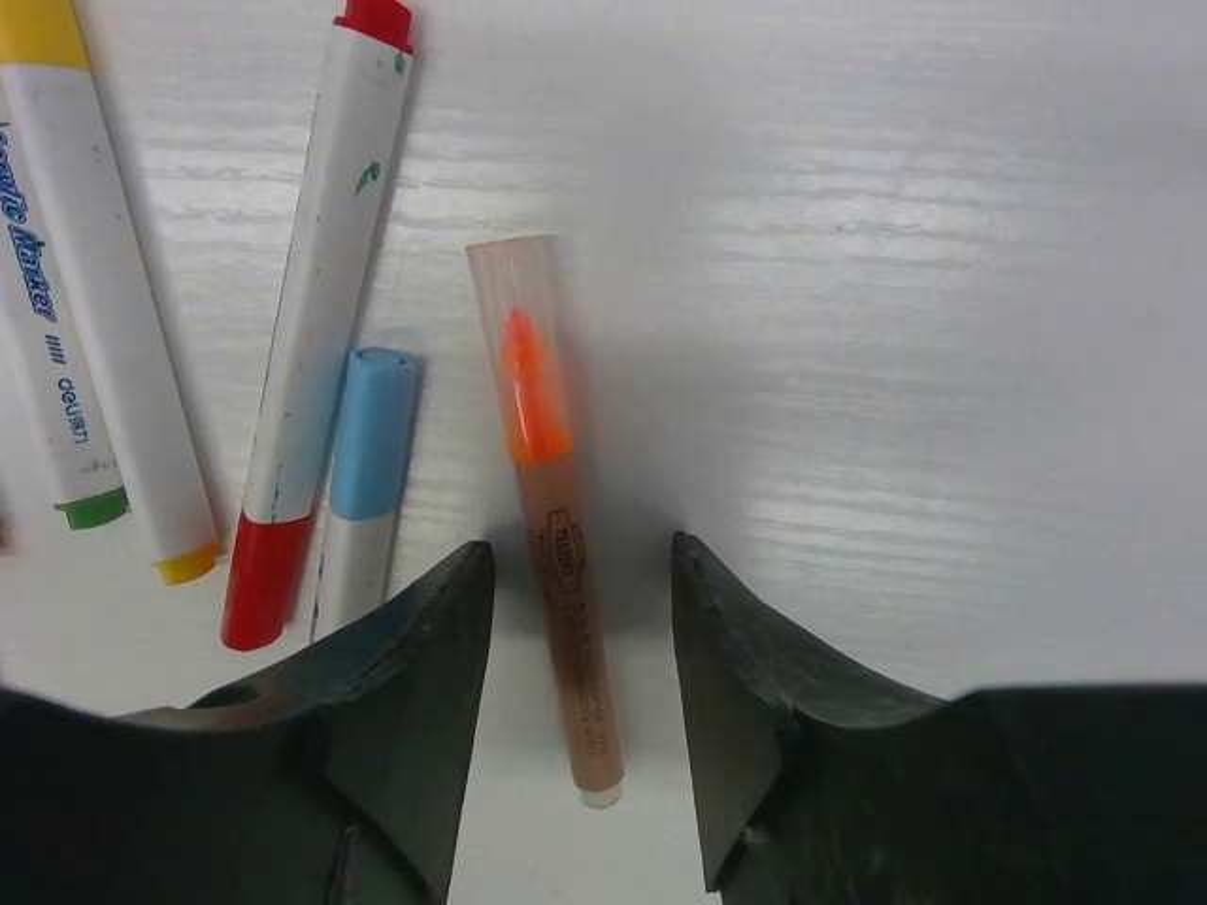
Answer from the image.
From this photo, how wide is the cap at [383, 378] in inches? Format: JSON Answer: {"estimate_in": 0.5}
Depth reading at the cap at [383, 378] in inches? Format: JSON Answer: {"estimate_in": 5.2}
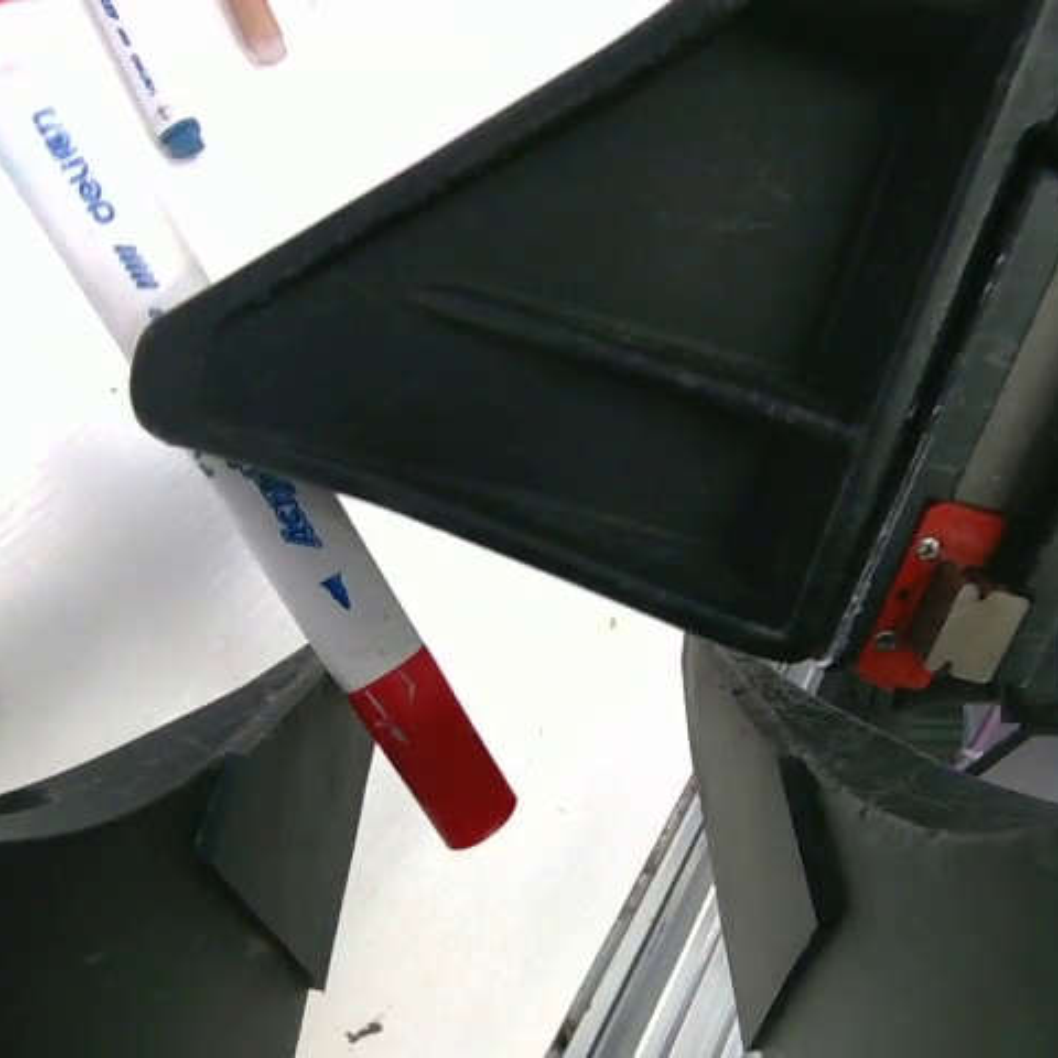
From this photo, how wide is the red pen cap at [411, 710] in inches? Format: JSON Answer: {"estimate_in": 0.5}
Depth reading at the red pen cap at [411, 710] in inches? Format: JSON Answer: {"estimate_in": 4.7}
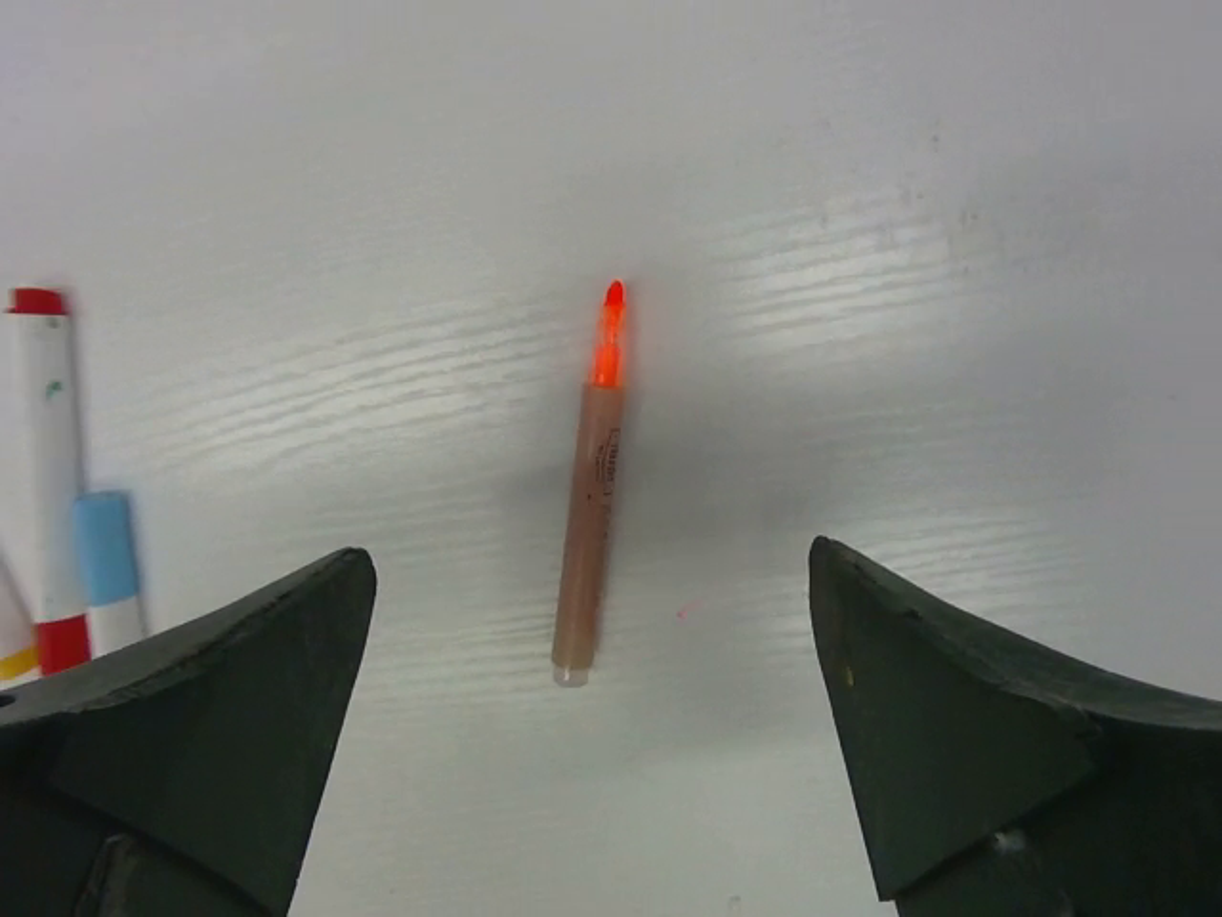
Depth reading at the cap at [100, 514] in inches? Format: JSON Answer: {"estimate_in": 8.2}
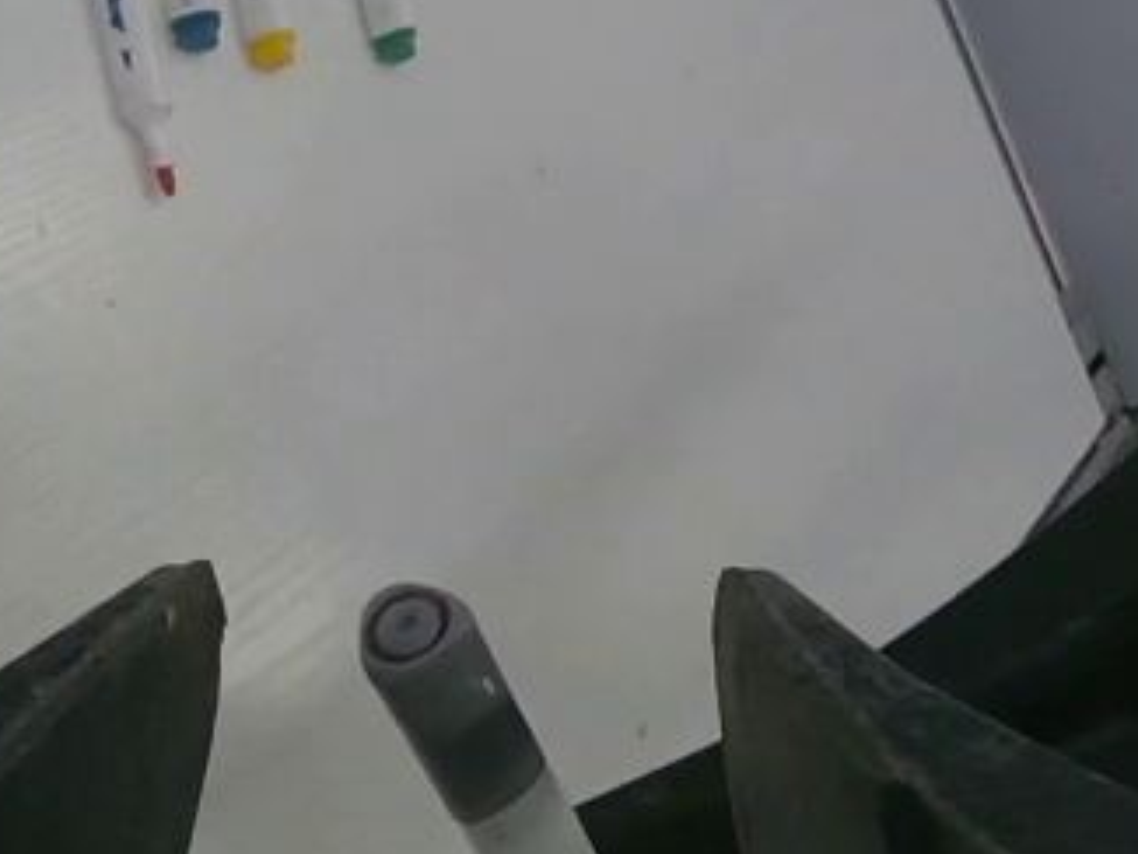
Depth reading at the grey cap in inches? Format: JSON Answer: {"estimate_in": 5.8}
